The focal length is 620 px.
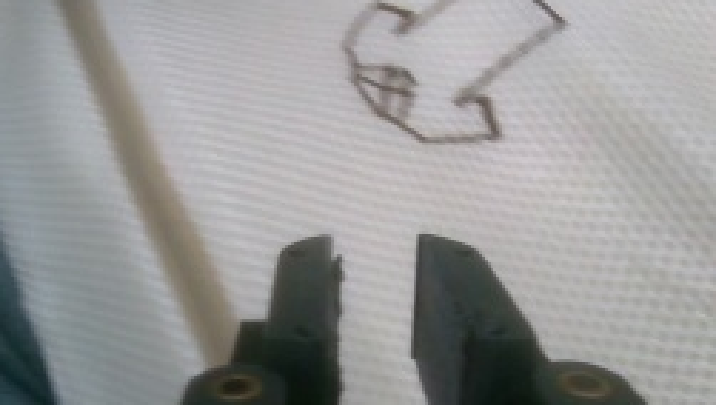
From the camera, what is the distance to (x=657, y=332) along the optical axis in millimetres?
159

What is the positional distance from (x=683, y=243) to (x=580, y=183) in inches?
1.19

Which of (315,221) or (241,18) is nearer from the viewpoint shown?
(315,221)

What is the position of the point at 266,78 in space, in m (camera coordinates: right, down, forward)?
(-0.032, -0.042, 0.214)

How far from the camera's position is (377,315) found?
0.565 feet

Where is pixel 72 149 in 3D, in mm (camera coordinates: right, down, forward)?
(-103, -19, 219)

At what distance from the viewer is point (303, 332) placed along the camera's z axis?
79 mm

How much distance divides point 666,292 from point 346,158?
0.098 m

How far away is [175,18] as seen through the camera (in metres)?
0.231

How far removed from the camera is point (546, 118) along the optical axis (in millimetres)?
189

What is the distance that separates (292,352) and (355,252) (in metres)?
0.109

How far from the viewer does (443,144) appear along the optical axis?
0.193 meters

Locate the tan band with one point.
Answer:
(146, 175)

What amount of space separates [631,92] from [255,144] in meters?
0.116

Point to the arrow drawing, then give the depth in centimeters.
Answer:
(449, 52), 20.4 centimeters

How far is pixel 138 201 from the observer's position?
0.676ft

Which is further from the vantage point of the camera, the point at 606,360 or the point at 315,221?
the point at 315,221

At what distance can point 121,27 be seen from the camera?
23.4 centimetres
